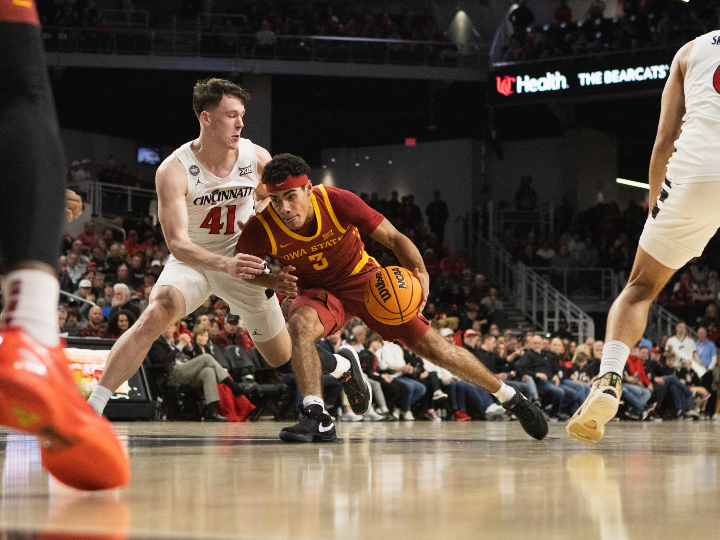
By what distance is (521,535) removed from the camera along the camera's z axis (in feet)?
4.78

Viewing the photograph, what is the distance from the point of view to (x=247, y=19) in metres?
21.1

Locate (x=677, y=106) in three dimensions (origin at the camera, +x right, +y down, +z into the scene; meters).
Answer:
(1.41, -0.73, 4.15)

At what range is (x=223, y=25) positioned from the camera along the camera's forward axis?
67.7ft

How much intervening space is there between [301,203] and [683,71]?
6.21 ft

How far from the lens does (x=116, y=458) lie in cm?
175

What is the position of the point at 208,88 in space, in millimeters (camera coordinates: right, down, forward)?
(-790, -948, 4870)

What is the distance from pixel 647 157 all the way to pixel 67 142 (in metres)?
16.6

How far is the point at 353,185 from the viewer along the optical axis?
2752cm

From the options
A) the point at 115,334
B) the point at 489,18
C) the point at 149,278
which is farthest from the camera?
the point at 489,18

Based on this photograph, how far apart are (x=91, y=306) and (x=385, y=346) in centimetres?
375

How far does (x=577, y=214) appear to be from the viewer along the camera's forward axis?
2315 cm

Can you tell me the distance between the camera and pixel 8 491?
2.10 metres

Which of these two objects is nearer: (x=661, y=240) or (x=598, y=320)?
(x=661, y=240)

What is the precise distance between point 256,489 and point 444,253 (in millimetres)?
19265

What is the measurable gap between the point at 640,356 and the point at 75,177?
12.5m

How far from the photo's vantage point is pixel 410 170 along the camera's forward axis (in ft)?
88.9

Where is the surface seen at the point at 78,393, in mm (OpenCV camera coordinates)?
(-531, 233, 1756)

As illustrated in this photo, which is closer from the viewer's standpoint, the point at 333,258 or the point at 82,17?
the point at 333,258

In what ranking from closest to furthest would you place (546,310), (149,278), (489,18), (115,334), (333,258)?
(333,258)
(115,334)
(149,278)
(546,310)
(489,18)

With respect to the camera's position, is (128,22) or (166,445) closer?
(166,445)

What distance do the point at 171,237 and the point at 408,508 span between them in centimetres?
313

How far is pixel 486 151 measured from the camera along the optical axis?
26692mm
